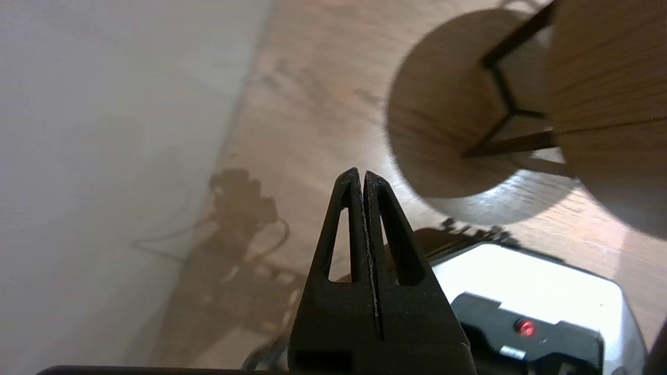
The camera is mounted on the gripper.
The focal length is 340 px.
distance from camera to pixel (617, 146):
29.2cm.
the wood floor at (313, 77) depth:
78.9cm.
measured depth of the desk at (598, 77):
29.0cm.
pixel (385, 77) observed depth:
78.4cm.
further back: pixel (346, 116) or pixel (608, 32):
Pixel (346, 116).
